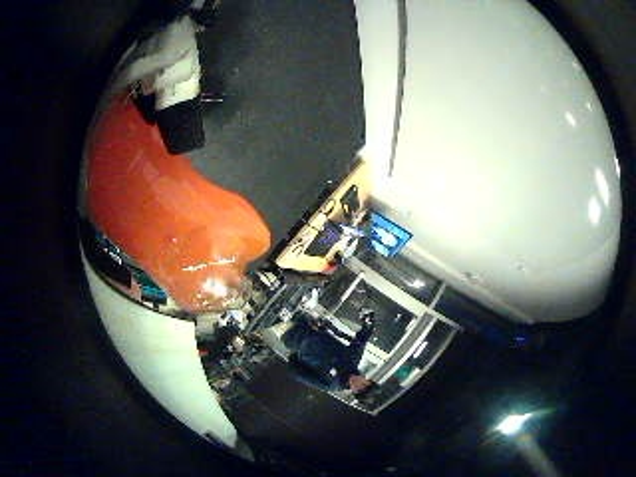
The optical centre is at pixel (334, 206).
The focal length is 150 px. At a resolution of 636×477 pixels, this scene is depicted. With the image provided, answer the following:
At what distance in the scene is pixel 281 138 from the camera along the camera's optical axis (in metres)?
0.362

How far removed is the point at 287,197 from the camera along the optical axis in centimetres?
49.1

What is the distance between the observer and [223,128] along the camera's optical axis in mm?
231

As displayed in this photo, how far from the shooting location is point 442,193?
0.736 m

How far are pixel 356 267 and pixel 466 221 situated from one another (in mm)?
1680

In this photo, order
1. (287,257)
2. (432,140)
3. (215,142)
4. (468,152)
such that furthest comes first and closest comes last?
(287,257) > (432,140) > (468,152) > (215,142)

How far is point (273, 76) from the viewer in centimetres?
25.3

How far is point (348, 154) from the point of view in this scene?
67.3 centimetres

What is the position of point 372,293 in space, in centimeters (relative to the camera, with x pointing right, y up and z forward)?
(55.1, -195.0, 276.6)

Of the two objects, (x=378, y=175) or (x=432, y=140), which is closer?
(x=432, y=140)

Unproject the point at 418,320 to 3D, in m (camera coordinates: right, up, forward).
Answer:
(0.981, -1.657, 1.542)

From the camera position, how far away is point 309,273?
3.421 feet

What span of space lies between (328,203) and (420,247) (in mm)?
1228

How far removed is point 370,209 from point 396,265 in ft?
4.617

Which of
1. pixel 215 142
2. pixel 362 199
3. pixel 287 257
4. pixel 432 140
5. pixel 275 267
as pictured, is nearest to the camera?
pixel 215 142

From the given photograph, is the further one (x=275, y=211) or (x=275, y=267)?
(x=275, y=267)

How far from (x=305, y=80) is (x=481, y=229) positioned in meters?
1.107

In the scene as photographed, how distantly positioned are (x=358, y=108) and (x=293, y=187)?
41.3 cm

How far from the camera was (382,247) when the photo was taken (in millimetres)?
1602

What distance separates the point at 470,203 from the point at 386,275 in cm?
216.5

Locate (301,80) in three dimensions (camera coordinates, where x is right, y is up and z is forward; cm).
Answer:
(-11.5, 30.3, 31.2)

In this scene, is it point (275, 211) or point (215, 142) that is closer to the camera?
point (215, 142)

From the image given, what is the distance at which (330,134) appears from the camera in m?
0.513
